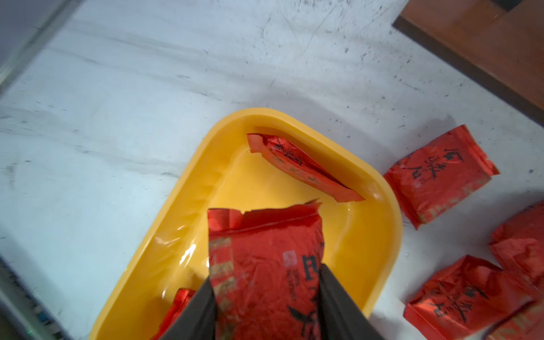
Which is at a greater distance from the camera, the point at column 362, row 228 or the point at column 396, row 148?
the point at column 396, row 148
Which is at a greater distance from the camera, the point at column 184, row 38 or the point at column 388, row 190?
the point at column 184, row 38
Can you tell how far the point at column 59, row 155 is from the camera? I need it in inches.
approx. 8.8in
